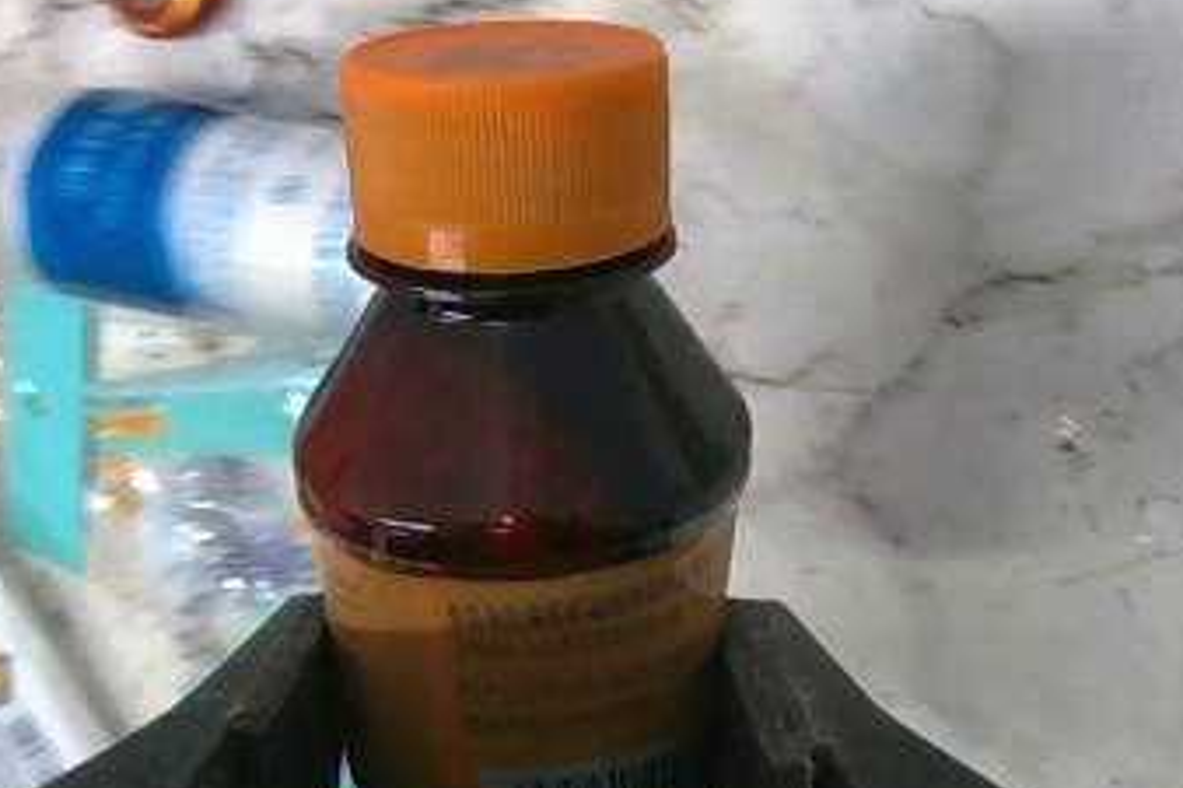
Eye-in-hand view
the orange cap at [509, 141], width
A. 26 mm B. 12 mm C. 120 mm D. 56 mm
A.
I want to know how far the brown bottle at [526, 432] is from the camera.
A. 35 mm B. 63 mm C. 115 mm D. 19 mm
C.
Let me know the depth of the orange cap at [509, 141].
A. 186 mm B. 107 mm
B.
